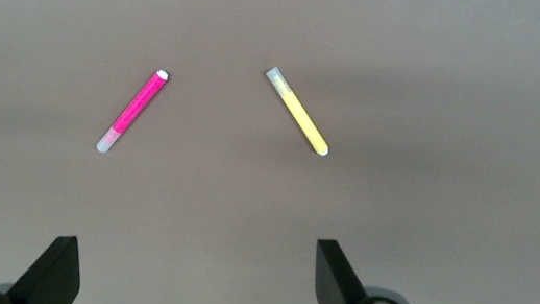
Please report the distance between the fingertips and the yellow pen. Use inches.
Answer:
13.9 inches
